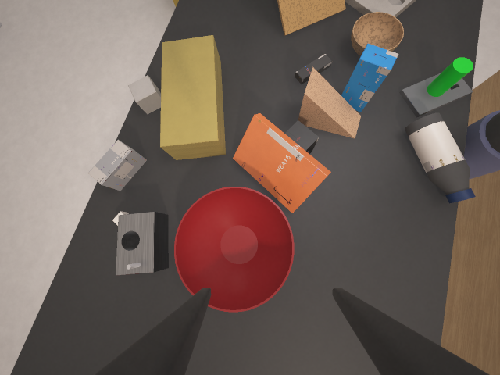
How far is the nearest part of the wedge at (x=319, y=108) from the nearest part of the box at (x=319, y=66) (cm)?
About 3.7 cm.

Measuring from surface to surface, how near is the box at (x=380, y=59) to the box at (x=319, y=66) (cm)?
About 5.5 cm.

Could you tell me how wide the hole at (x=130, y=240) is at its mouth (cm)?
About 2.9 cm.

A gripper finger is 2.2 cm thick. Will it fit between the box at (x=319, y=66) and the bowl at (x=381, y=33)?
Yes.

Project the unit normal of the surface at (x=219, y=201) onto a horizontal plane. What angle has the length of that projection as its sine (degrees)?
About 55 deg.

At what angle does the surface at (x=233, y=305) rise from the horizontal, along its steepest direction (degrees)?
About 69 deg.

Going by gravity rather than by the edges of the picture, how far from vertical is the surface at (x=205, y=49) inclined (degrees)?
About 90 deg.

